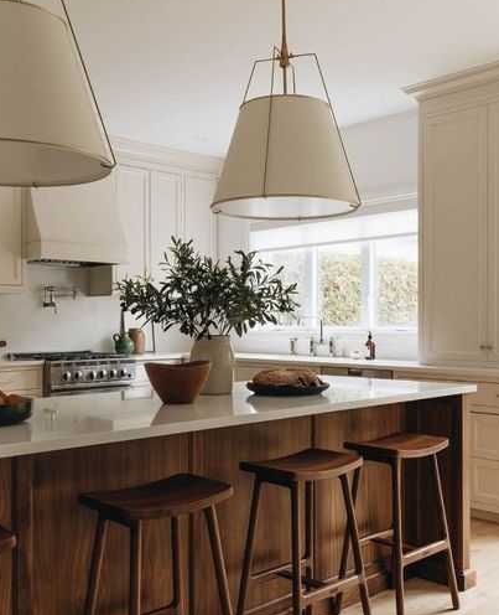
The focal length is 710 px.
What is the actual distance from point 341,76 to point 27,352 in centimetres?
308

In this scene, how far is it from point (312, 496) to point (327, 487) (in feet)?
0.47

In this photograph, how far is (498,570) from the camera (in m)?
3.40

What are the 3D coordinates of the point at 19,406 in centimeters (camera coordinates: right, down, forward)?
(-66, 28, 201)

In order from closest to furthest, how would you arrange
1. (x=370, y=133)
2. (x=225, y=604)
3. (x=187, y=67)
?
(x=225, y=604), (x=187, y=67), (x=370, y=133)

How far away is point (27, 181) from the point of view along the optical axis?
2170mm

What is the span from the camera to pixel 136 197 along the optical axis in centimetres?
599

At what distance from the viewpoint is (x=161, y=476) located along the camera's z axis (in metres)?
2.35

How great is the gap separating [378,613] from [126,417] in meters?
1.47

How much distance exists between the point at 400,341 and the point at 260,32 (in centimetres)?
253

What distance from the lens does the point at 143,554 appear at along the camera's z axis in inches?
90.4

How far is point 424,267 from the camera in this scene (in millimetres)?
4739

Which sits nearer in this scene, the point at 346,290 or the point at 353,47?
the point at 353,47

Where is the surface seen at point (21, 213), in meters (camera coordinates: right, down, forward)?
(-1.63, -0.67, 5.07)

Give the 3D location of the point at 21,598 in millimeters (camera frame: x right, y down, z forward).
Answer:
(-652, 831, 1993)

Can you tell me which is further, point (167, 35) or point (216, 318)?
point (167, 35)

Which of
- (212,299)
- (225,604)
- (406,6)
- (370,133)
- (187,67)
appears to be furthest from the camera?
(370,133)

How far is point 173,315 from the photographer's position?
107 inches

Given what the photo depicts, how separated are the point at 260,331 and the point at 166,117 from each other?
213 centimetres

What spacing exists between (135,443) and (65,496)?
29cm

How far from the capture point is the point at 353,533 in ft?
8.27

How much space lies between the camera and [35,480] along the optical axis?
2.05 meters

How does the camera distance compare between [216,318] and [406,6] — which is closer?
[216,318]
